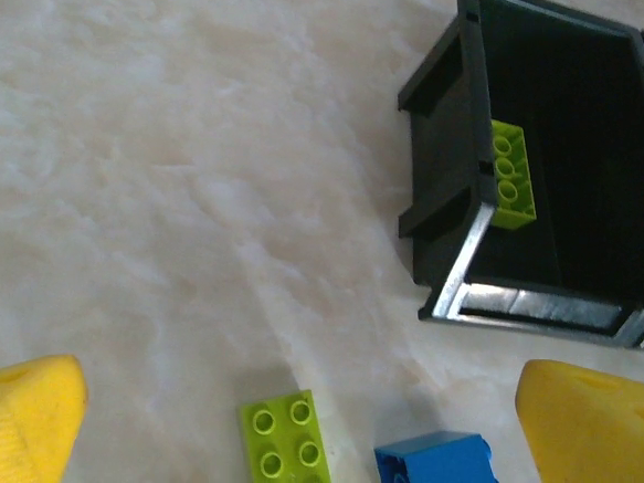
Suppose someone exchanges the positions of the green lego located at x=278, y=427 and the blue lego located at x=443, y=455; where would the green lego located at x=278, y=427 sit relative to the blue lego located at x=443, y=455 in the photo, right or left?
right

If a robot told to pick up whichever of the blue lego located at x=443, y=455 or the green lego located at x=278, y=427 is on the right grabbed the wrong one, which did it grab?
the green lego

